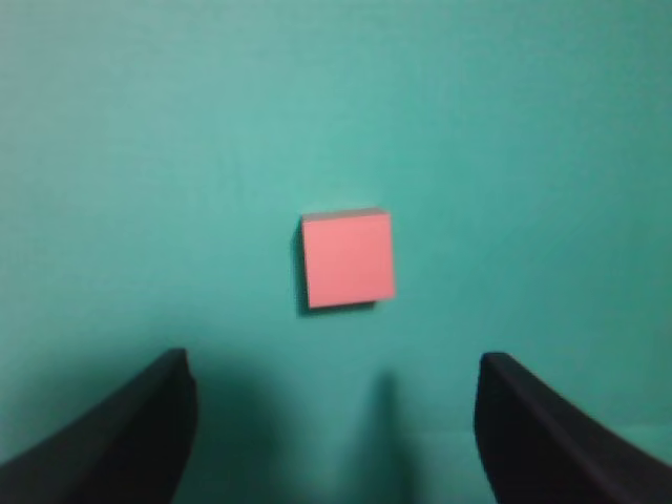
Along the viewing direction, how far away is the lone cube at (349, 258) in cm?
18.4 centimeters
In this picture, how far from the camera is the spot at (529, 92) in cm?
21.1 centimeters
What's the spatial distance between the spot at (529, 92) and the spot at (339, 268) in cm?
10.8 centimeters
